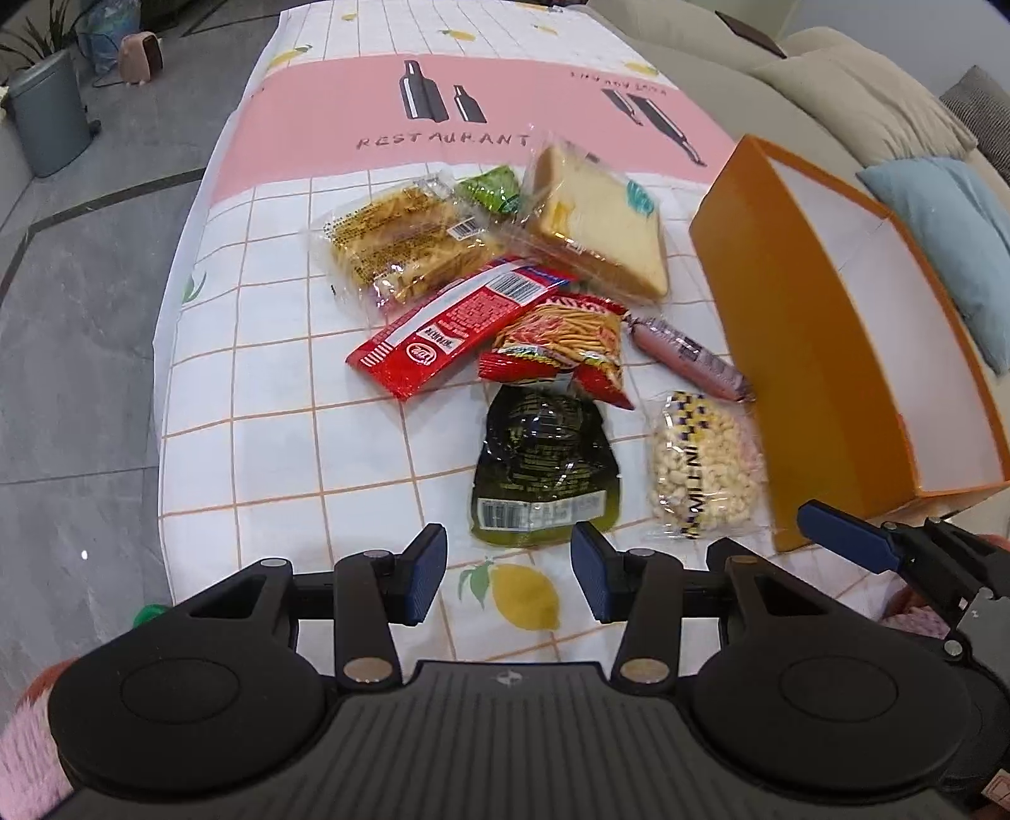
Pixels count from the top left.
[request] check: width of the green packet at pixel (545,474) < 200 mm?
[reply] Yes
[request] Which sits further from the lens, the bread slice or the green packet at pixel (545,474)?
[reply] The bread slice
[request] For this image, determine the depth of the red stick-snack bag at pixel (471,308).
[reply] 265 mm
